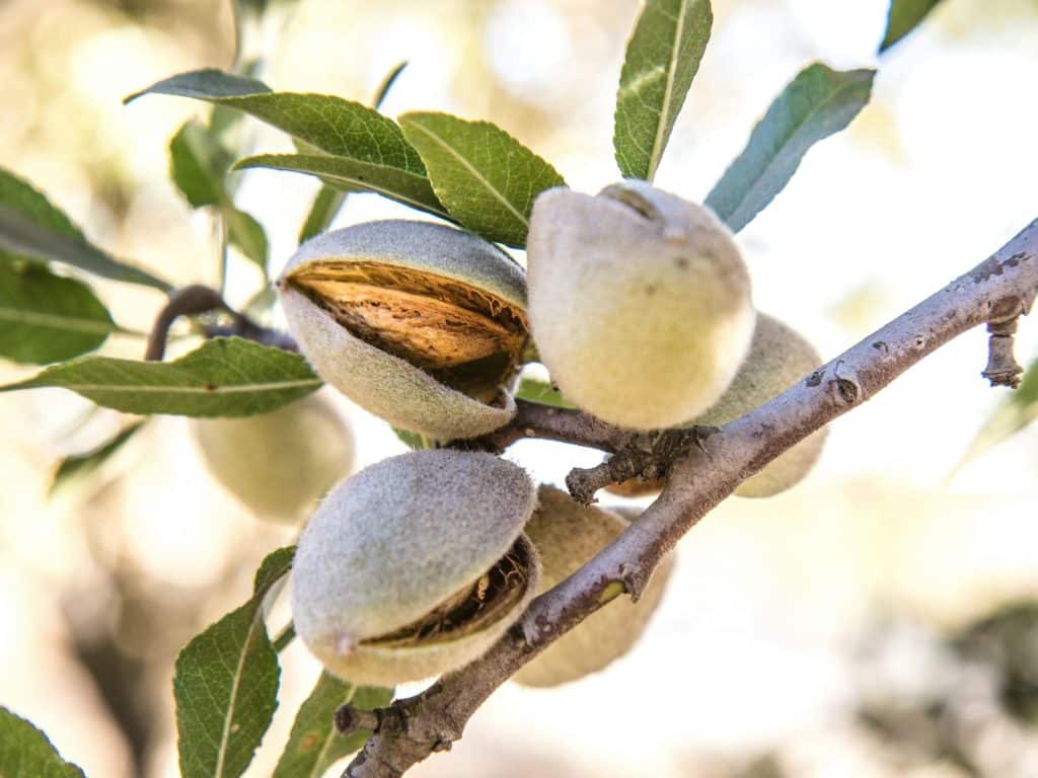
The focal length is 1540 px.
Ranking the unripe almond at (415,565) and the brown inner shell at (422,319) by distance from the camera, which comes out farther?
brown inner shell
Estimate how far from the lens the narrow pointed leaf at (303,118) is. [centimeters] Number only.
22.2
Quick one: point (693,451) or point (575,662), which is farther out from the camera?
point (575,662)
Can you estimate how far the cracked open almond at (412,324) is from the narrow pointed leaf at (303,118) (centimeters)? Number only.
3.4
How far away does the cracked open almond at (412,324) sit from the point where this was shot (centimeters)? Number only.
22.3
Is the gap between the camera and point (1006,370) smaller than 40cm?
yes
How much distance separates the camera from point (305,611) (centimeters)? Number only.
19.1
